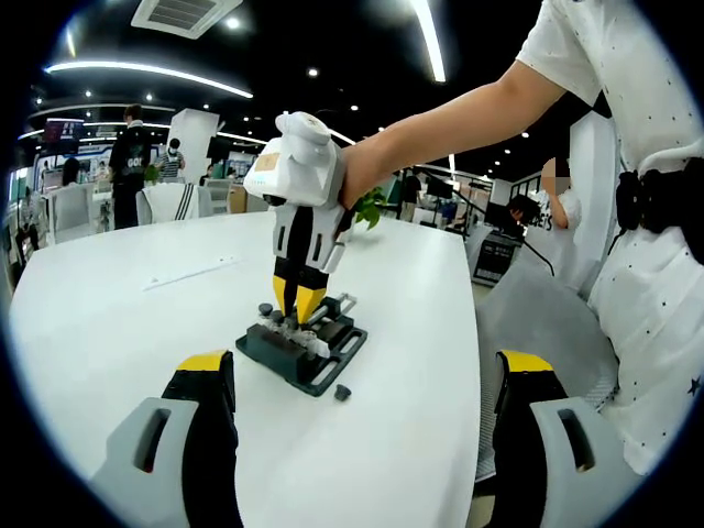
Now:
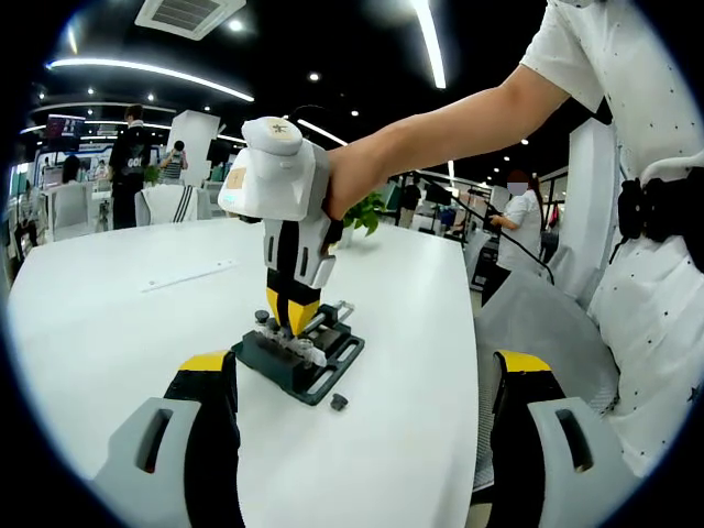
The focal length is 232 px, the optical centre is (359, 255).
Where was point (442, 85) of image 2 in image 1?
[442, 79]
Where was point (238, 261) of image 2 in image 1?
[240, 256]
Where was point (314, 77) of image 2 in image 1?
[312, 73]
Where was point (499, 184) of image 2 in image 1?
[500, 177]
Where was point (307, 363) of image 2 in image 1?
[310, 354]
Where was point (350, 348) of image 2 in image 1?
[353, 339]
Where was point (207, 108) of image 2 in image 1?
[206, 106]
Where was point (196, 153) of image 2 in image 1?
[196, 151]
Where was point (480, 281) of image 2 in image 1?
[481, 273]
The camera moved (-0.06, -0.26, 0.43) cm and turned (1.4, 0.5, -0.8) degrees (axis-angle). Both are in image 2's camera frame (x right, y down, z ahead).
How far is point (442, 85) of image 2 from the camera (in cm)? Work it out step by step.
Match in image 1: (442, 79)
Lens distortion: too large to triangulate
Estimated depth ~ 199.5 cm
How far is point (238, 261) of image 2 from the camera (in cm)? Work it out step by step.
Match in image 1: (240, 256)
Lens distortion: too large to triangulate
Estimated depth ~ 57.2 cm
